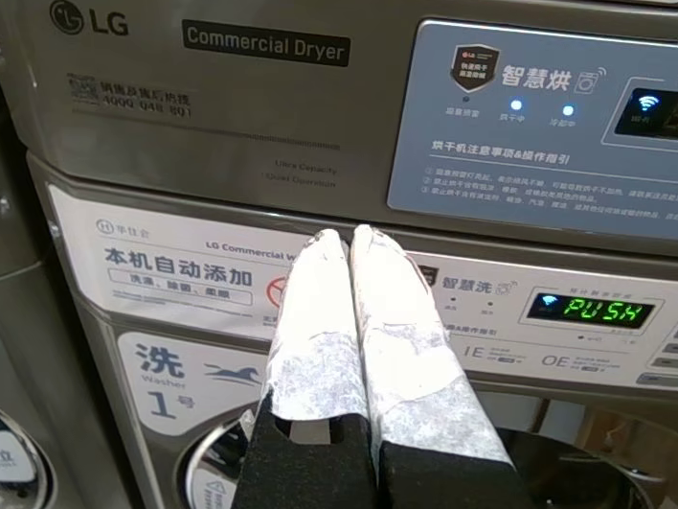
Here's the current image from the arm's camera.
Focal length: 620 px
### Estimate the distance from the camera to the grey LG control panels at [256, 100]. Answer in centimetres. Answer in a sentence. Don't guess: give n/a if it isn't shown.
It's about 29.9 cm away.

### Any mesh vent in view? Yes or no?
no

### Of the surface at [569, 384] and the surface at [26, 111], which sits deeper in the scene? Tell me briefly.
Looks like the surface at [569, 384].

